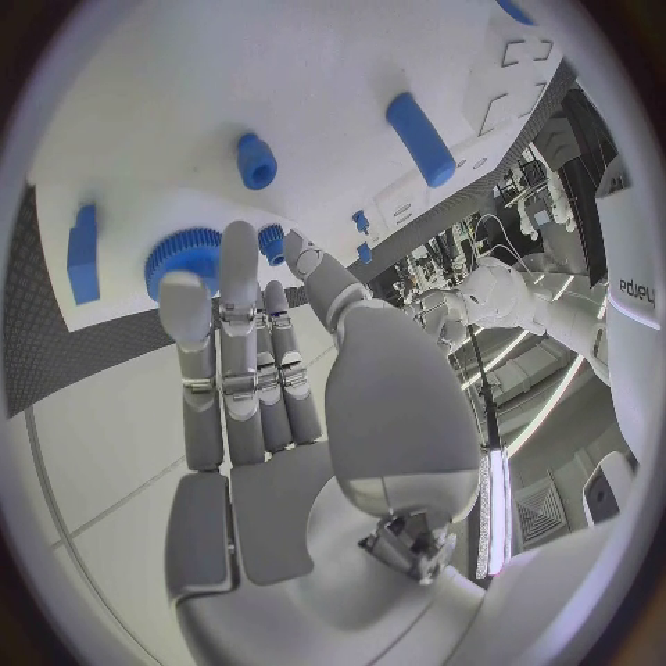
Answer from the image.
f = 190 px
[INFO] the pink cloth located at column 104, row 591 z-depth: No pink cloth visible.
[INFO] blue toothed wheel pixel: column 183, row 258
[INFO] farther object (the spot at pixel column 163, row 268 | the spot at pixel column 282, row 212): The spot at pixel column 282, row 212.
